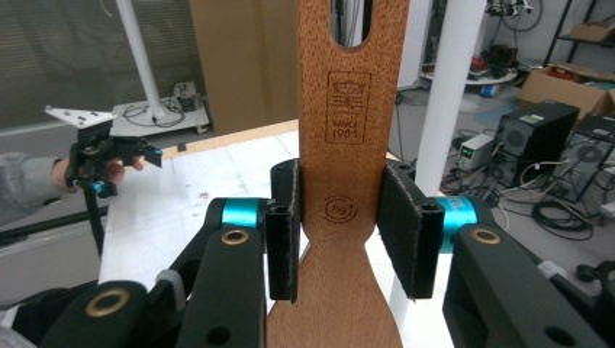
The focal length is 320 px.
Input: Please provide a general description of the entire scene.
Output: The photograph shows an indoor workspace with a white-topped table, over which two black gripper fingers are positioned around a flat brown item. At the left, a person's hand is on another black device. The background contains white poles, cardboard boxes, electronic equipment and tangled cables on a grey floor.
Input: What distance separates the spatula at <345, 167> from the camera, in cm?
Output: 9 cm
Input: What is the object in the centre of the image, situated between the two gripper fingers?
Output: A flat brown wooden utensil
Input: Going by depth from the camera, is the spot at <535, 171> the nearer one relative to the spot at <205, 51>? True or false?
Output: True
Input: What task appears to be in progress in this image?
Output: Gripping an item above a table
